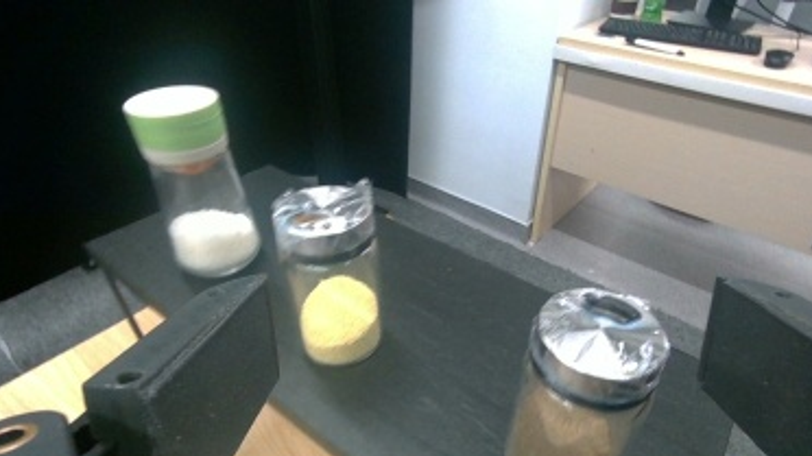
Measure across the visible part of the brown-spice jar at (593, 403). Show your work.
Physical span ≈ 5.5 cm
Endpoints: (520, 387), (643, 414)
Span in the image = sqrt((643 - 520)^2 + (414 - 387)^2) = 126 px
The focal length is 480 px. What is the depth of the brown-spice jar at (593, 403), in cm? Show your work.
Distance = focal length * physical span / span in the image = 480 * 5.5 / 126 = 21.0 cm
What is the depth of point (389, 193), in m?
2.146
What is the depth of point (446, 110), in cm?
193.5
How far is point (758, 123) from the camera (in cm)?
125.6
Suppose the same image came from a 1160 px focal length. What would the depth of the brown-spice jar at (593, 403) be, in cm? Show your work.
Distance = focal length * physical span / span in the image = 1160 * 5.5 / 126 = 50.6 cm
